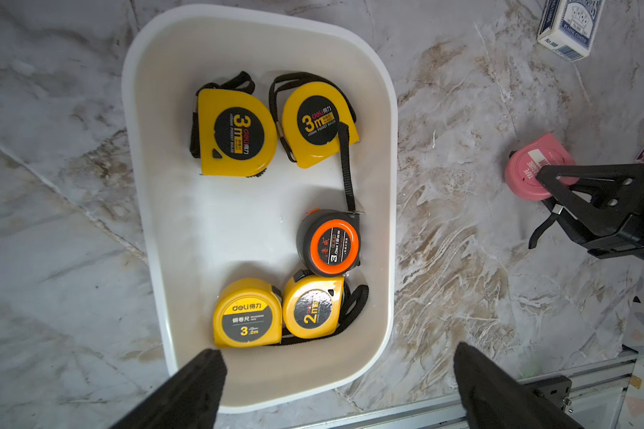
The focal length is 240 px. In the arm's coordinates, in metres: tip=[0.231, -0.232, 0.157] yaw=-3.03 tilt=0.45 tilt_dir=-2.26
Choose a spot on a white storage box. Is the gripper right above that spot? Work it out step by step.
White storage box: at (220, 225)
Going straight down, the gripper lands at: (290, 256)
Error right in the image ≈ -0.057 m
Error up in the image ≈ 0.031 m
Image right, in the arm's axes = (cos(yaw), sin(yaw)) = (cos(-3.03), sin(-3.03)) = (-0.994, -0.111)
Image up, in the arm's axes = (-sin(yaw), cos(yaw)) = (0.111, -0.994)
Move = error right * image right + error up * image up = -0.057 * (-0.994, -0.111) + 0.031 * (0.111, -0.994) = (0.060, -0.024) m
New position = tip + move = (0.231, -0.232) + (0.060, -0.024) = (0.291, -0.256) m
Length of the move = sqrt(0.060^2 + (-0.024)^2) = 0.065 m
Lined up (within 0.02 m)? 0.065 >= 0.02, so no
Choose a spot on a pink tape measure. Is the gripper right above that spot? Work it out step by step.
Pink tape measure: at (545, 152)
Going straight down, the gripper lands at: (290, 256)
Error right in the image ≈ 0.276 m
Error up in the image ≈ 0.095 m
Image right, in the arm's axes = (cos(yaw), sin(yaw)) = (cos(-3.03), sin(-3.03)) = (-0.994, -0.111)
Image up, in the arm's axes = (-sin(yaw), cos(yaw)) = (0.111, -0.994)
Move = error right * image right + error up * image up = 0.276 * (-0.994, -0.111) + 0.095 * (0.111, -0.994) = (-0.264, -0.125) m
New position = tip + move = (0.231, -0.232) + (-0.264, -0.125) = (-0.033, -0.357) m
Length of the move = sqrt((-0.264)^2 + (-0.125)^2) = 0.292 m
Lined up (within 0.02 m)? 0.292 >= 0.02, so no
